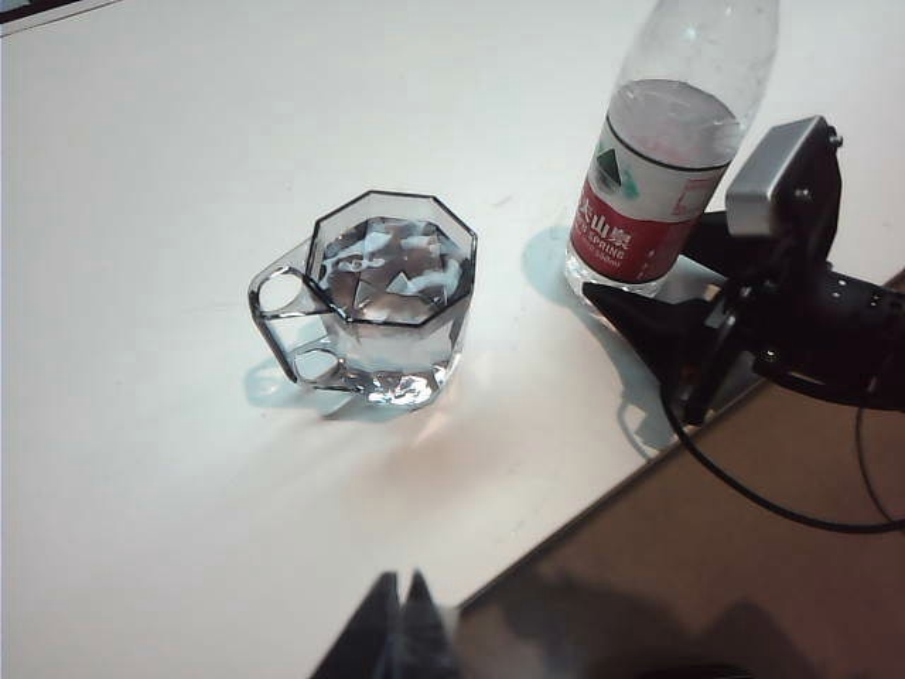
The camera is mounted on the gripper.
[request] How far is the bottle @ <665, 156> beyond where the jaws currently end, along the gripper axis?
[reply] 24.2 centimetres
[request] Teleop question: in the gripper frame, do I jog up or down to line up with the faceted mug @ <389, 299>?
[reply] down
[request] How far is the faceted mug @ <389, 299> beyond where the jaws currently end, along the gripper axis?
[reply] 21.4 centimetres
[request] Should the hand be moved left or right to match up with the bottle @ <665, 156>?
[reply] right
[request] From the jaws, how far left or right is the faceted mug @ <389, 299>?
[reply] left 2.9 centimetres
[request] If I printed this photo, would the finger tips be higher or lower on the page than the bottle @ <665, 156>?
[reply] lower
